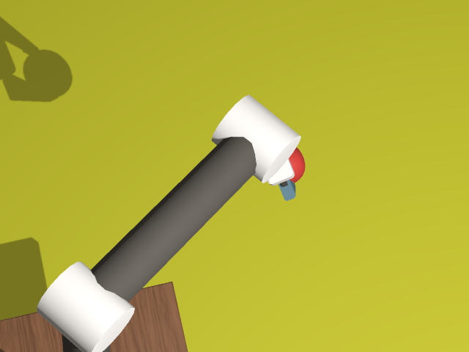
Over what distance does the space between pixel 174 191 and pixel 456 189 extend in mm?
1712

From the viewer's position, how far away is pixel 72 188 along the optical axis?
124.22 inches

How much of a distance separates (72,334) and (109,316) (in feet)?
0.162

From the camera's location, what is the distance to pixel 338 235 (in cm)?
312.0

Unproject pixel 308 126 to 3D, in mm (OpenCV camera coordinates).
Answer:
(185, -123, 3198)

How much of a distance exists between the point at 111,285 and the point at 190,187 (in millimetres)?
160

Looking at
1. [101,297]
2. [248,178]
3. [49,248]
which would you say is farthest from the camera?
[49,248]

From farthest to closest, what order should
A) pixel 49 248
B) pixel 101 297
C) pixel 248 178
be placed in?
pixel 49 248 → pixel 248 178 → pixel 101 297

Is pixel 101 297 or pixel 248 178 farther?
pixel 248 178

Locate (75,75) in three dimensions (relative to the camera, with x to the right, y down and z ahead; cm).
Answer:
(-39.9, -25.1, 323.8)

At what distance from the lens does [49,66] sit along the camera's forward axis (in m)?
3.245

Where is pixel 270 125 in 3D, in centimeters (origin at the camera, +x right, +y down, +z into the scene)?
(4.5, -6.2, 159.6)

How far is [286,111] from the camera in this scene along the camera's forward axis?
3.209m

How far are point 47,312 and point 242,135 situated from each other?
1.075 feet

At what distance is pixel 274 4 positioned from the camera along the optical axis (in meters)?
3.291

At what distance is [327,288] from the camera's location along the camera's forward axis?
3.083 metres

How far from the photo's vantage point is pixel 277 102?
3.216 metres

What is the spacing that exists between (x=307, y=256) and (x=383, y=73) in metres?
0.509

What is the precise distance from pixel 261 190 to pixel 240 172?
5.169ft

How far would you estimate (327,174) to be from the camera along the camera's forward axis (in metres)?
3.163

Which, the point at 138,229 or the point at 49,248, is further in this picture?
the point at 49,248

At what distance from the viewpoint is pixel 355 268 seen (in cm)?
309.7
